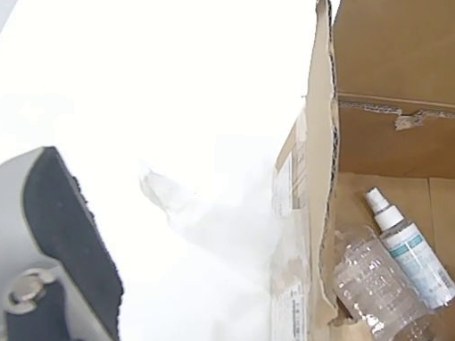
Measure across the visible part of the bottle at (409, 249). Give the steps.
True size ≈ 13.5 cm
Edge pixels: (369, 191), (447, 303)
Size in the image = √((447 − 369)² + (303 − 191)²) = 136 px
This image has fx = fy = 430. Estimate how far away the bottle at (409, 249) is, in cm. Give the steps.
Depth = focal length × true size ÷ size in the image = 430 × 13.5 ÷ 136 = 42.7 cm
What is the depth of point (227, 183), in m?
0.453
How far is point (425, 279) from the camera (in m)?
0.424
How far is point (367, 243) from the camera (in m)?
0.433
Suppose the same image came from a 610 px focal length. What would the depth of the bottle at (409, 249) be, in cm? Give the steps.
Depth = focal length × true size ÷ size in the image = 610 × 13.5 ÷ 136 = 60.6 cm
